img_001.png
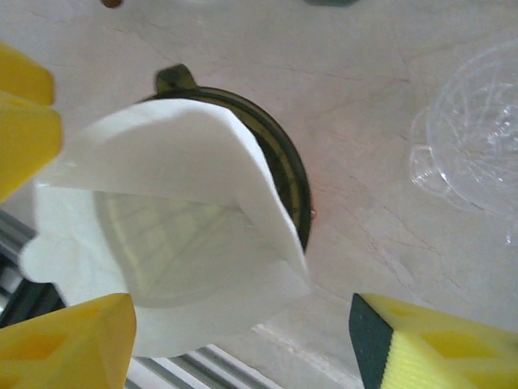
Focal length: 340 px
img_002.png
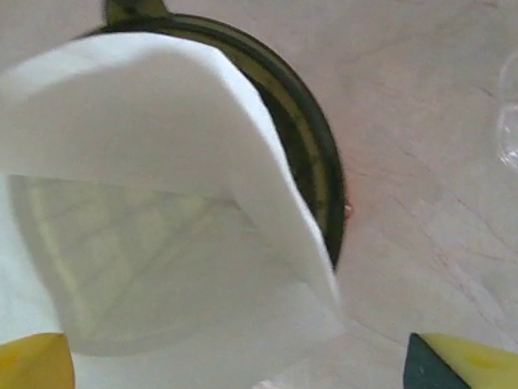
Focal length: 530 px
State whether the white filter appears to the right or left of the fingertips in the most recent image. Left
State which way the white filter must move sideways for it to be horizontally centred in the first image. Right
